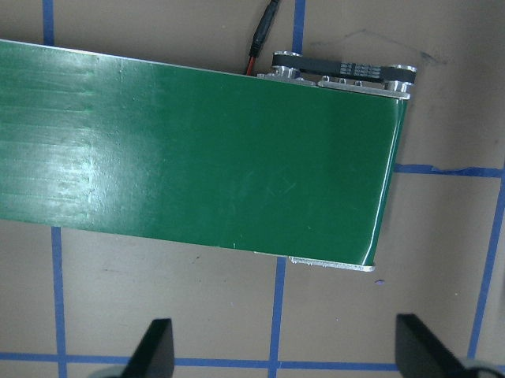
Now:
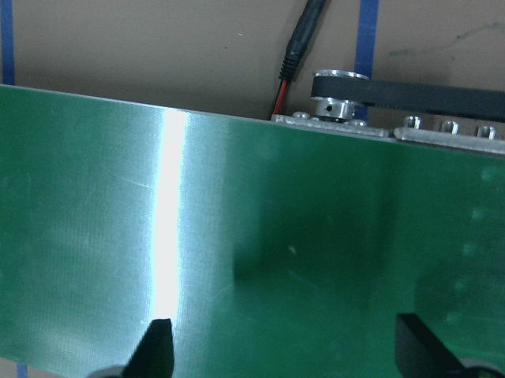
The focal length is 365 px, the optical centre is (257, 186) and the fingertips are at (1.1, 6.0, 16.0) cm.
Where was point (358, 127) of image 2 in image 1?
[301, 80]
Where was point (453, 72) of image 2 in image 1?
[344, 54]
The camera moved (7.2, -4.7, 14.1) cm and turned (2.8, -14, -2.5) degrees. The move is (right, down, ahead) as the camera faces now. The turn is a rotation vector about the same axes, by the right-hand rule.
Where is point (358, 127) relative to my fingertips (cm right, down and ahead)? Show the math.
Same point in image 1: (301, 80)
Lens distortion: small
Without the rotation = (301, 80) rotated by (-2.8, 14, 2.5) degrees = (399, 97)
Shift in x = 399 - 358 = 41 px
Pixels from centre = 399 - 257 = 142 px
Depth = (focal length · move right - pixels from centre · move ahead) / shift = (365 · 7.2 - 142 · 14.1) / 41 = (2628 - 2002.2) / 41 = 625.8 / 41 = 15.3 cm
Right of the camera = (x - centre x) · depth / focal length = (358 - 257) · 15.3 / 365 = 4.2 cm
Down from the camera = (y - centre y) · depth / focal length = (127 - 186) · 15.3 / 365 = -2.5 cm
From the fingertips = (right, down, depth) - fingertips = (4.2, -2.5, 15.3) - (1.1, 6.0, 16.0) = (3.1, -8.5, -0.7) cm
Would the fingertips close on that exact spot? no
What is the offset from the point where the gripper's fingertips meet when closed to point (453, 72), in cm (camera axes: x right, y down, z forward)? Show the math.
Same point in image 1: (344, 54)
Lens distortion: small
Without the rotation = (344, 54) rotated by (-2.8, 14, 2.5) degrees = (450, 69)
Shift in x = 450 - 453 = -3 px, too small to triangulate
Depth ≈ 20.1 cm
Right of the camera = (x - centre x) · depth / focal length = (453 - 257) · 20.1 / 365 = 10.8 cm
Down from the camera = (y - centre y) · depth / focal length = (72 - 186) · 20.1 / 365 = -6.3 cm
From the fingertips = (right, down, depth) - fingertips = (10.8, -6.3, 20.1) - (1.1, 6.0, 16.0) = (9.7, -12.3, 4.1) cm
Would the fingertips close on that exact spot? no
